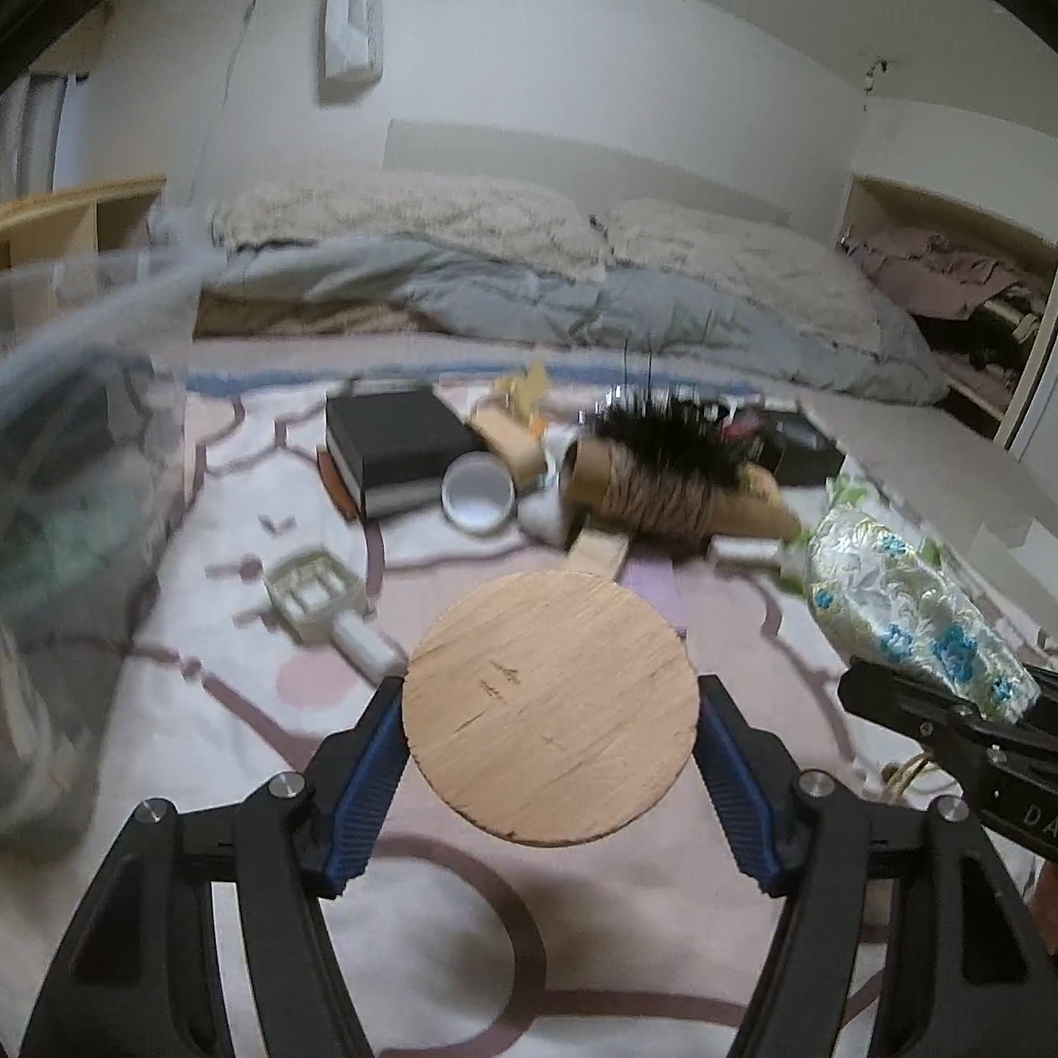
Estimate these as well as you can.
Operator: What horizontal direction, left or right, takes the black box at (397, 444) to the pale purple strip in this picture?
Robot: right
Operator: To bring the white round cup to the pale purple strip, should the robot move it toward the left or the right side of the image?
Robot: right
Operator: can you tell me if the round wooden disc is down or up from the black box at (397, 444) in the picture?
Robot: down
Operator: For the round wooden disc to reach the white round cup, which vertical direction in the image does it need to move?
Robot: up
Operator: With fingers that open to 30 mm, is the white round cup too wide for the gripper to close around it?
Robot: Yes
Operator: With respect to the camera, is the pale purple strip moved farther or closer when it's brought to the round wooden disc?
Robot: closer
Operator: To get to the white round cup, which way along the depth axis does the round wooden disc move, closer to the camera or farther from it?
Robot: farther
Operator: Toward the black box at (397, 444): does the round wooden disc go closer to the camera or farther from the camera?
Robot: farther
